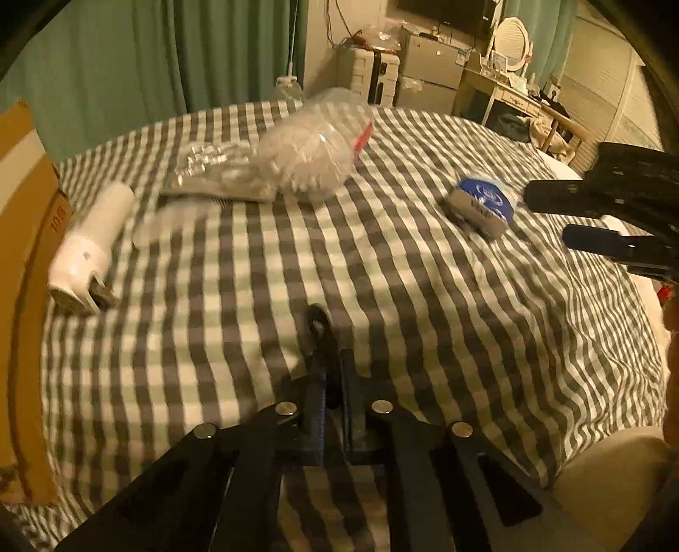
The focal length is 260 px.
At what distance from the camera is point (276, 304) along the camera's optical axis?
130mm

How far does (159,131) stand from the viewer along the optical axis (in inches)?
8.15

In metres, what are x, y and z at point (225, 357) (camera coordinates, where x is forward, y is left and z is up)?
(0.114, 0.051, -0.032)

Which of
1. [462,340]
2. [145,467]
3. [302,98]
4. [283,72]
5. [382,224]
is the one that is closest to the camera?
[145,467]

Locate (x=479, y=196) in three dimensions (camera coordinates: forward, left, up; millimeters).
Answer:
(164, -112, 70)

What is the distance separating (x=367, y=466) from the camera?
92 millimetres

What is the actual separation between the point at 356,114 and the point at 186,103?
1.864 meters

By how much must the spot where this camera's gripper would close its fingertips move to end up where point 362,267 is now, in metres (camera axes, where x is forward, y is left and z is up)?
(0.016, -0.018, 0.047)

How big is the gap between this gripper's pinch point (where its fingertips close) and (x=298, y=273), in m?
0.048

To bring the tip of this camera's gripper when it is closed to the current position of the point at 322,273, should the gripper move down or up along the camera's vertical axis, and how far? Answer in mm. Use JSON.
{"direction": "up", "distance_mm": 44}

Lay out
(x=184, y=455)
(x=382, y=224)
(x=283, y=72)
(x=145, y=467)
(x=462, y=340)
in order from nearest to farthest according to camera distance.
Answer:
(x=184, y=455) < (x=145, y=467) < (x=462, y=340) < (x=382, y=224) < (x=283, y=72)

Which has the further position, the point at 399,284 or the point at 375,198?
the point at 375,198

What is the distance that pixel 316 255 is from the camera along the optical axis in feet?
0.486

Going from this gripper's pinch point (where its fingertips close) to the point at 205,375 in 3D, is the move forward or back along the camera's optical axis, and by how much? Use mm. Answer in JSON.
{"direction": "back", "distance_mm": 22}

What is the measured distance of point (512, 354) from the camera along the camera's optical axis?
0.120 metres

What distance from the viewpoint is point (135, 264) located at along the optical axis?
0.447 feet

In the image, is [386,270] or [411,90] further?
[411,90]

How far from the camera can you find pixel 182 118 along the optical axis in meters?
0.216

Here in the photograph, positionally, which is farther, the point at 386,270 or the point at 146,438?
the point at 386,270

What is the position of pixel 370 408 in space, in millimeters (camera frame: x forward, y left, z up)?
(78, -13, -39)

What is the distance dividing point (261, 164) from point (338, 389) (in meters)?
0.146

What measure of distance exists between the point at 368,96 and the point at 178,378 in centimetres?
153.9

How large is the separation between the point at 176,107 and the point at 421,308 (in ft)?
6.483

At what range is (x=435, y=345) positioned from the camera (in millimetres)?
125

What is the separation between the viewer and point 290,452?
0.064 meters

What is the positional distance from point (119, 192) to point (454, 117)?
15.74 inches

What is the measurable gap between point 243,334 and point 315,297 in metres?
0.042
